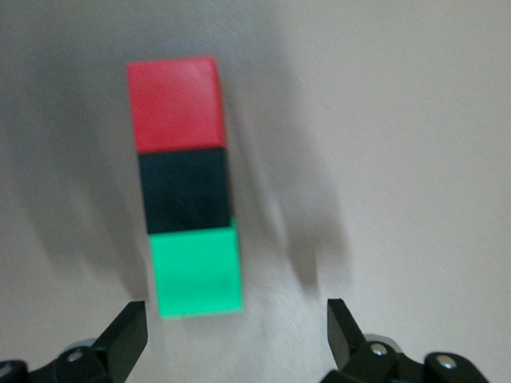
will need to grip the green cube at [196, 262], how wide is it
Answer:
3.4 cm
